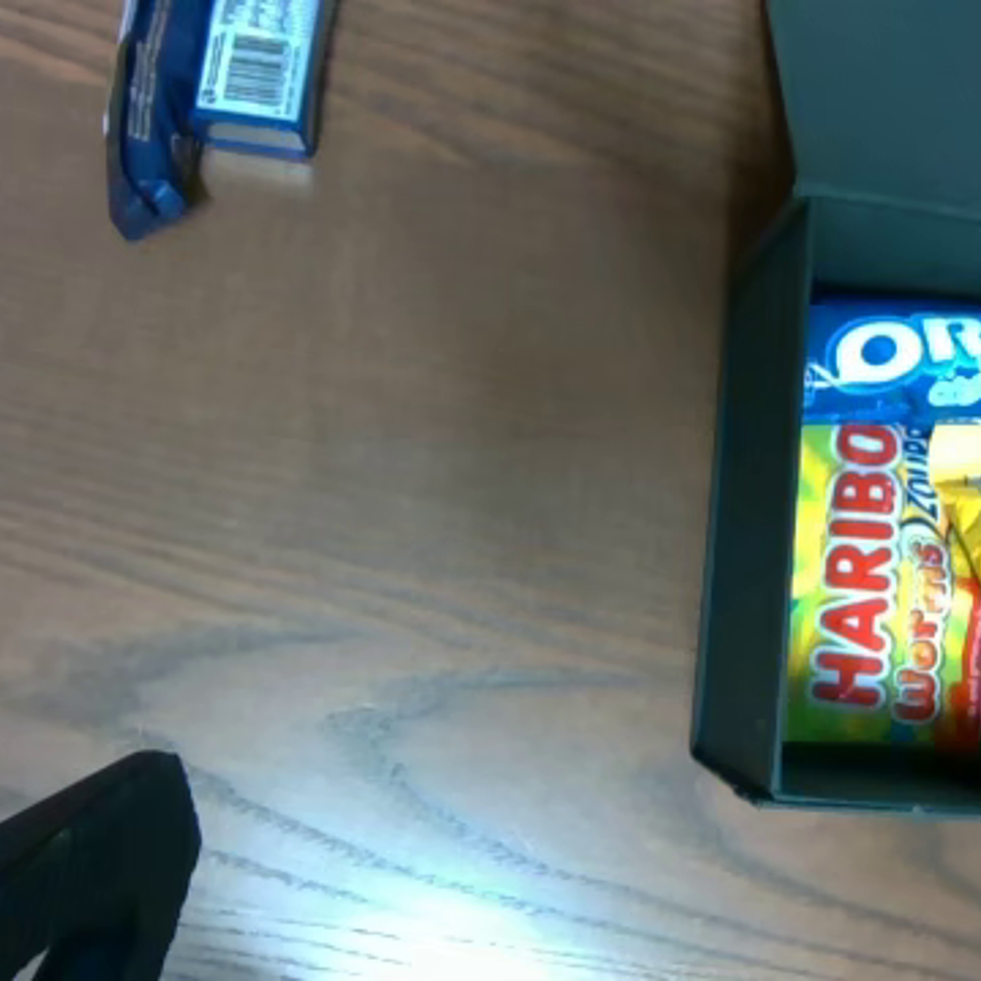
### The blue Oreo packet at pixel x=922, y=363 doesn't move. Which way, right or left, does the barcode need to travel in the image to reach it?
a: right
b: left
a

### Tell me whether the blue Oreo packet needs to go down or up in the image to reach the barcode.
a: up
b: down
a

